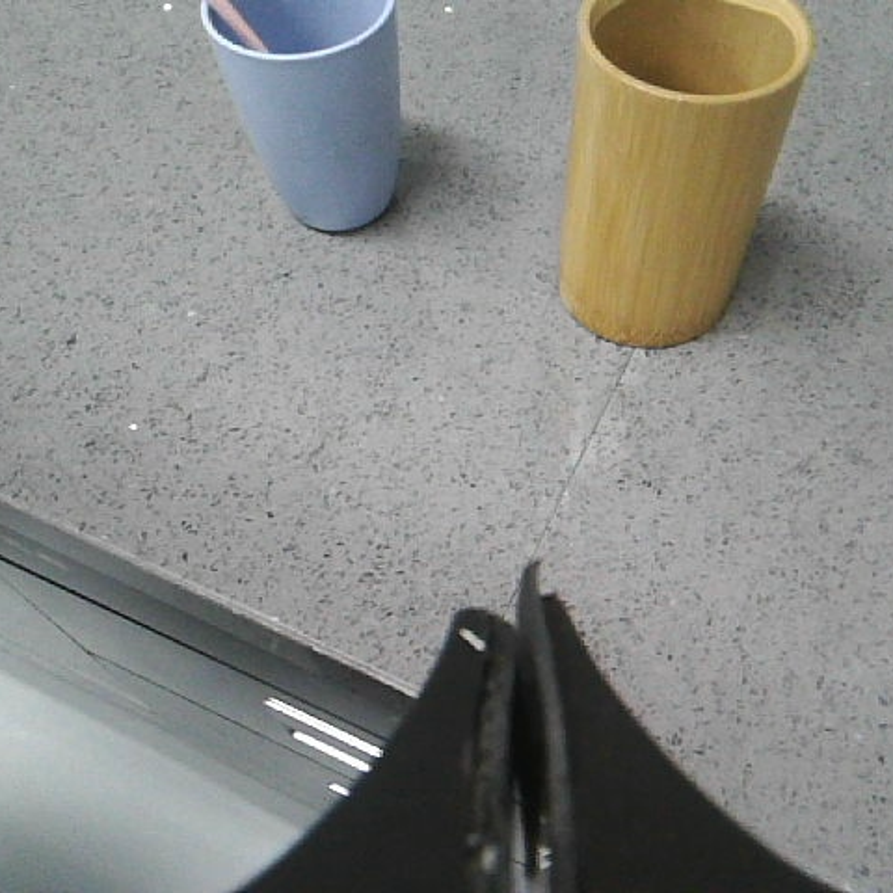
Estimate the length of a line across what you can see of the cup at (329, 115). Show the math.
True size: about 6.8 cm
Edge pixels: (240, 115), (399, 115)
Size in the image = 399 - 240 = 159 px
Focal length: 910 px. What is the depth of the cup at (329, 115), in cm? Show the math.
Distance = focal length * true size / size in the image = 910 * 6.8 / 159 = 38.9 cm
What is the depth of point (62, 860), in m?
1.002
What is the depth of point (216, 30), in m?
0.372
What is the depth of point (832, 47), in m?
0.530
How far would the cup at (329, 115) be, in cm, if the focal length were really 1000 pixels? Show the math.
Distance = focal length * true size / size in the image = 1000 * 6.8 / 159 = 42.8 cm
